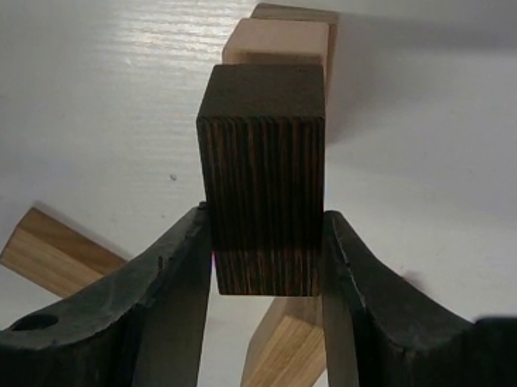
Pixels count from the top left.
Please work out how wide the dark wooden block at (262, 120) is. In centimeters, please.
2.9 cm
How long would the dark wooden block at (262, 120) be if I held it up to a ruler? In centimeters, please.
6.4 cm
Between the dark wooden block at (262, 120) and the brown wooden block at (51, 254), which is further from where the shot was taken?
the brown wooden block
